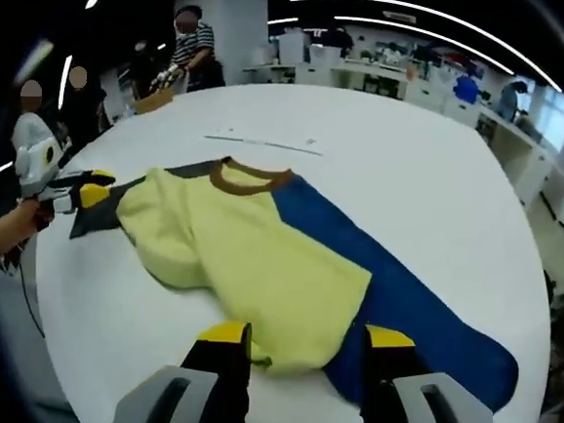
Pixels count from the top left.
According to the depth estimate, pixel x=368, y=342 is 7.7 cm from the camera.
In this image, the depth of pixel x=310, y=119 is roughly 43.9 cm.
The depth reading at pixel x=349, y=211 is 22.9 cm.
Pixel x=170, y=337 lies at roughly 14.4 cm from the camera.
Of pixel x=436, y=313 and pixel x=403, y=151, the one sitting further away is pixel x=403, y=151.
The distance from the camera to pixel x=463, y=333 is 10.6 cm.
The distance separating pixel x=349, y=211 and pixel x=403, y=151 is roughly 20.7 cm.
